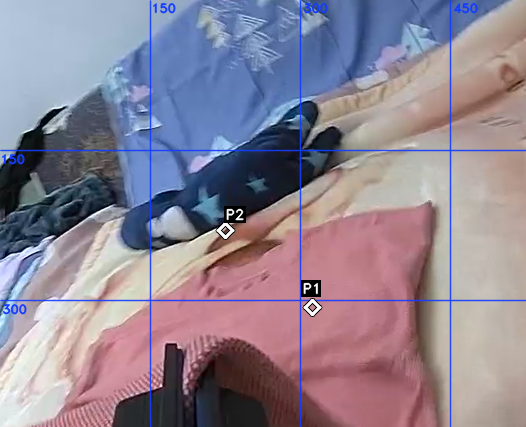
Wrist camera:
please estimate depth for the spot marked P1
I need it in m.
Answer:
~0.365 metres
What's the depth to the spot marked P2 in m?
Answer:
~0.619 metres
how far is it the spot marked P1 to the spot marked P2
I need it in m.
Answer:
~0.275 metres
